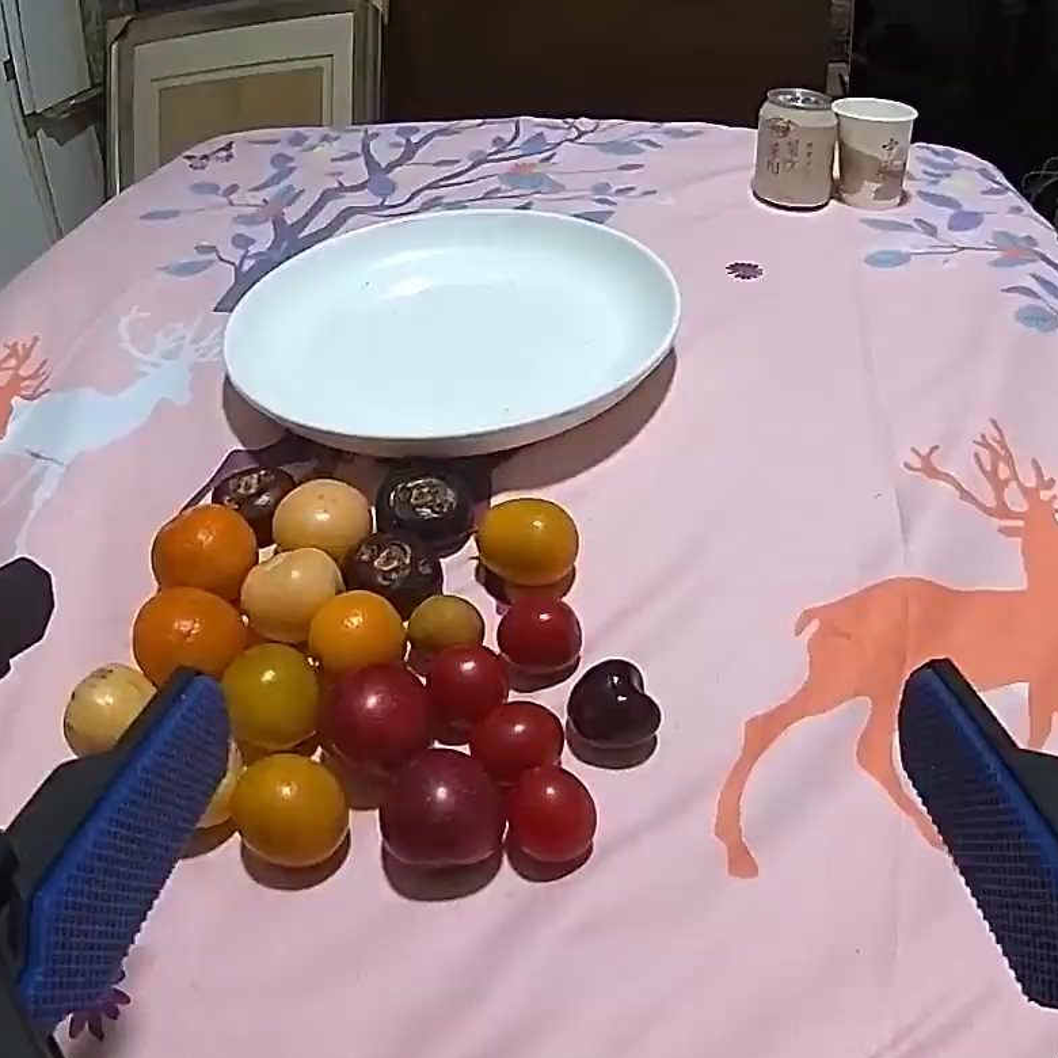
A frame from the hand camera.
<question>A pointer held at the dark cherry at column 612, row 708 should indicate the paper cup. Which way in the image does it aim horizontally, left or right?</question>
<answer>right</answer>
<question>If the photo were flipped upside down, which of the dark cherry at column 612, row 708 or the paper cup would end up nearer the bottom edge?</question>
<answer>the paper cup</answer>
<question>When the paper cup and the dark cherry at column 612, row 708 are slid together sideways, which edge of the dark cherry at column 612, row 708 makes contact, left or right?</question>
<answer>right</answer>
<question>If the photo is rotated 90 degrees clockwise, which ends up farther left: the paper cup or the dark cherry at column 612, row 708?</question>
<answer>the dark cherry</answer>
